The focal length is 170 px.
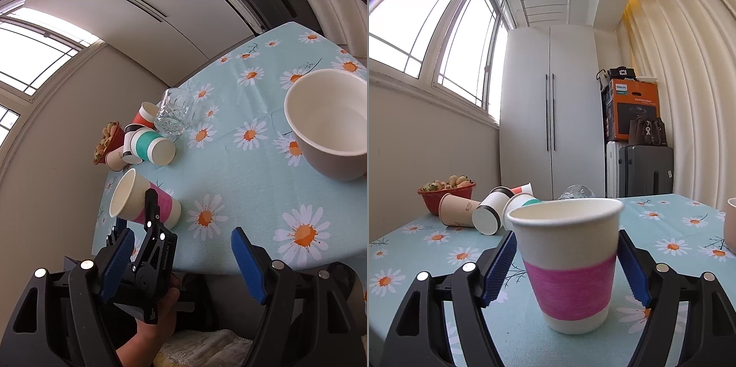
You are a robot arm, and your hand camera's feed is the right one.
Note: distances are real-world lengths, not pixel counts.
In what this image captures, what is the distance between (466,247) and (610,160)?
57.54 inches

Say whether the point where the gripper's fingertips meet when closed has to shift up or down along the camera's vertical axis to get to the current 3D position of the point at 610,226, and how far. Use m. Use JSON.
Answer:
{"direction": "up", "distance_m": 0.017}

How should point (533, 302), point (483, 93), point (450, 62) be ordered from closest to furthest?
point (533, 302) → point (450, 62) → point (483, 93)

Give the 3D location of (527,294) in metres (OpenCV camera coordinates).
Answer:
(-0.027, 0.108, 0.146)

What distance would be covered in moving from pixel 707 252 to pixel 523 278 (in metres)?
0.25

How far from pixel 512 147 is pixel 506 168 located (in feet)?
0.68

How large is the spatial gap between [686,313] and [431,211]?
0.55 metres

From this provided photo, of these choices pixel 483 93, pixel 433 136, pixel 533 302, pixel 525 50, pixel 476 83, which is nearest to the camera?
pixel 533 302

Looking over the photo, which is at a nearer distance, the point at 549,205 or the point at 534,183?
the point at 549,205

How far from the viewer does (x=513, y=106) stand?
158.0 centimetres

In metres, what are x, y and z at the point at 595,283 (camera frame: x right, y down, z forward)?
(0.023, 0.056, 0.084)

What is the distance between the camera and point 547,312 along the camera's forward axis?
9.5 centimetres

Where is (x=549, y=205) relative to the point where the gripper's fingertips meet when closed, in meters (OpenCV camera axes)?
(-0.013, -0.021, 0.010)

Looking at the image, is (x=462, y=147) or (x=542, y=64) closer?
(x=462, y=147)

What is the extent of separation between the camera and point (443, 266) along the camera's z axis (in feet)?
0.60

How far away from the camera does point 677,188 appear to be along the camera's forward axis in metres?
1.03

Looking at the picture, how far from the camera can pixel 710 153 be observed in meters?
0.69

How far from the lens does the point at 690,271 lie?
0.13 metres

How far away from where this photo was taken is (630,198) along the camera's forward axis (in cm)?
49.9

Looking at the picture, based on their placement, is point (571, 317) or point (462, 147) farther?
point (462, 147)

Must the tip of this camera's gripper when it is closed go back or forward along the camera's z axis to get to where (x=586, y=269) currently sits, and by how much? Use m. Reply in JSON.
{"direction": "back", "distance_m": 0.048}

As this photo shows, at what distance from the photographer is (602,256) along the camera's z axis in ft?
0.27

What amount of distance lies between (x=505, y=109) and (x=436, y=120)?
3.092 feet

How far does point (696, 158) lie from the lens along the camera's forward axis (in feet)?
2.65

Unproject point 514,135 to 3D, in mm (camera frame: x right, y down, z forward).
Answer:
(-370, -461, 1619)

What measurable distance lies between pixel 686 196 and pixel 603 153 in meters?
0.87

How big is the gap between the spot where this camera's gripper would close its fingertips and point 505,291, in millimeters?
96
